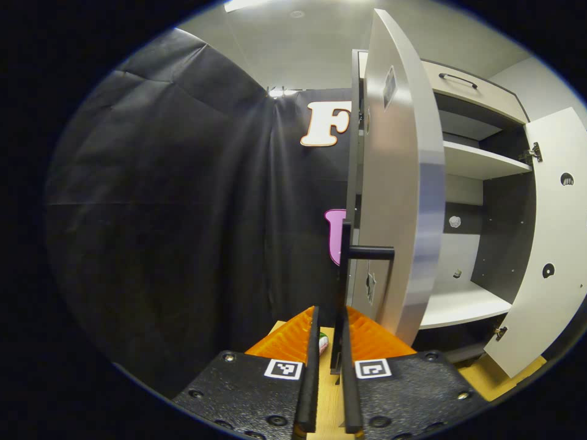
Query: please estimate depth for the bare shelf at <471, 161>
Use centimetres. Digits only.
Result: 31.1
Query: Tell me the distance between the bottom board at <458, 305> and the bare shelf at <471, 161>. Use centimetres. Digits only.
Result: 44.4
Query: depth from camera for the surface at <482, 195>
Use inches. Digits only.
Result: 17.5
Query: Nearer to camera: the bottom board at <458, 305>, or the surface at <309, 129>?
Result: bottom board at <458, 305>
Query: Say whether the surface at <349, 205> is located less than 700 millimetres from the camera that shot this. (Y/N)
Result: Y.
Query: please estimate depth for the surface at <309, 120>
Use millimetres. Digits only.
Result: 918
